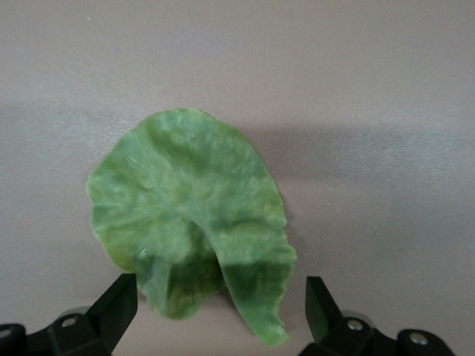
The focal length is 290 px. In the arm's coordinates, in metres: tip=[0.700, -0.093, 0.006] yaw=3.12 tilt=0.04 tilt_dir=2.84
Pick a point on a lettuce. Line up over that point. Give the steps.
Lettuce: pixel (188, 223)
Where the gripper would land: (221, 286)
Error right in the image ≈ -0.017 m
Error up in the image ≈ 0.039 m
Image right, in the arm's axes = (cos(yaw), sin(yaw)) = (cos(3.12), sin(3.12)) = (-1.000, 0.022)
Image up, in the arm's axes = (-sin(yaw), cos(yaw)) = (-0.022, -1.000)
Move = error right × image right + error up × image up = -0.017 × (-1.000, 0.022) + 0.039 × (-0.022, -1.000) = (0.016, -0.039) m
New position = tip + move = (0.700, -0.093) + (0.016, -0.039) = (0.716, -0.132) m
Distance to move = √(0.016² + (-0.039)²) = 0.042 m
Lined up before moving (within 0.02 m)? 0.042 ≥ 0.02, so no
